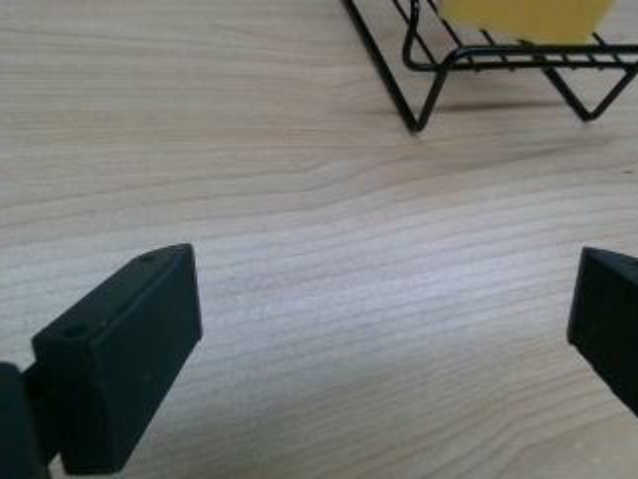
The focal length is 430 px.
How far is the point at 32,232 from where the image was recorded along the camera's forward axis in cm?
14.2

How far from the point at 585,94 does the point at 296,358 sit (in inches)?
8.87

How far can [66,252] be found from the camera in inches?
5.52

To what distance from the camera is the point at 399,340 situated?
0.142 meters

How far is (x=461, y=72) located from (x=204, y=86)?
0.445 ft

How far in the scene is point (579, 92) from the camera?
9.39 inches

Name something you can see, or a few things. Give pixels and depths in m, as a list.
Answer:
- basket [487,52]: 0.160 m

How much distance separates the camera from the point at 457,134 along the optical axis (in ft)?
0.664

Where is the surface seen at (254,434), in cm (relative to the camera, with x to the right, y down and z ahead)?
(-1.8, 5.4, 12.1)

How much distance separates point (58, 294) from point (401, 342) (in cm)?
10.7

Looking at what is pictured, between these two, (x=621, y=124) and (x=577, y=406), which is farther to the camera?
(x=621, y=124)

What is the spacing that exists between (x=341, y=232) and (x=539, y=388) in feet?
0.283

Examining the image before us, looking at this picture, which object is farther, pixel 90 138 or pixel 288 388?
pixel 90 138

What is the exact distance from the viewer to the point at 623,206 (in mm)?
195

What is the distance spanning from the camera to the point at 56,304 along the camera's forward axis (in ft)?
0.429

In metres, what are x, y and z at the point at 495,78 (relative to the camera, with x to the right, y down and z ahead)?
(0.098, -0.089, 0.233)

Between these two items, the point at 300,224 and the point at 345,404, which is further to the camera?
the point at 300,224

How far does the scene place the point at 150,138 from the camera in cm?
17.1
